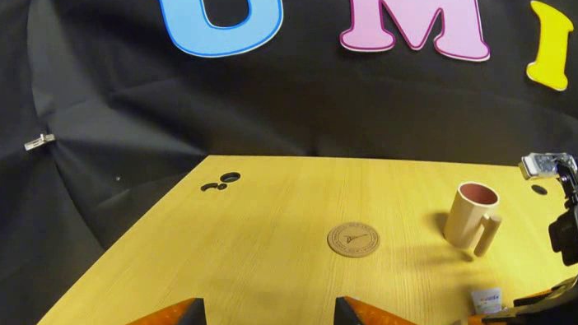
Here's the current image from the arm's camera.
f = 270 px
Operator: Give me the direct distance from the point at (x=398, y=219) to the point at (x=237, y=246). [centimeters] Format: JSON
Robot: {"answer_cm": 30.1}
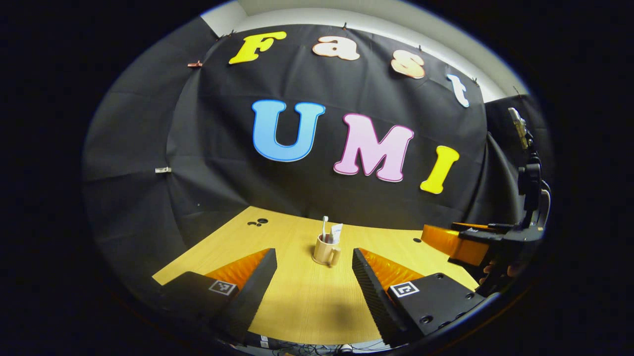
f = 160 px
Operator: Give me the direct distance from the point at (x=236, y=80) to the point at (x=220, y=277). [centimeters] Format: JSON
Robot: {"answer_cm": 93.0}
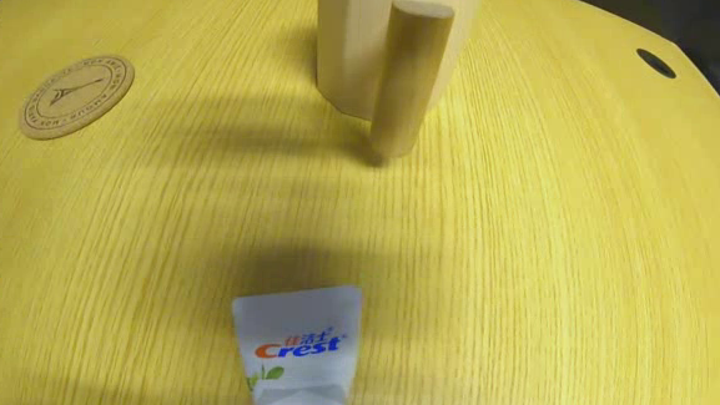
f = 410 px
Operator: Give me the direct distance from the point at (x=307, y=283) to the point at (x=211, y=216). [centimeters] Format: JSON
Robot: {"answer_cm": 5.9}
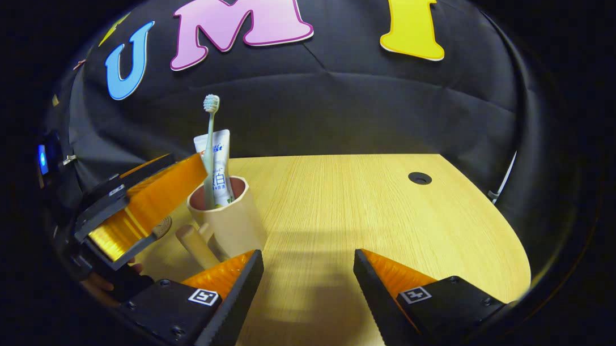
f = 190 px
Operator: Give me the direct distance from the point at (x=391, y=226) to the point at (x=389, y=56). [centimeters] Format: JSON
Robot: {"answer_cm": 37.8}
